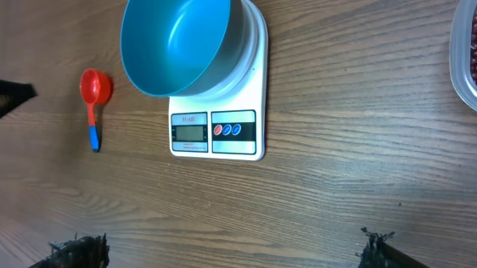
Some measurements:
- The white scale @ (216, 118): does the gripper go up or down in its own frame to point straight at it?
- You'd move down.
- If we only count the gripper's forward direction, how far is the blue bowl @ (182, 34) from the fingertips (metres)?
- 0.336 m.
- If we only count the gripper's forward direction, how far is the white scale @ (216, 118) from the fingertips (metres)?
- 0.277 m.
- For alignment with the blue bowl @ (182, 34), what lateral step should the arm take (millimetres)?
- About 75 mm left, I think.
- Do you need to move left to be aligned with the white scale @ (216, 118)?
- Yes.
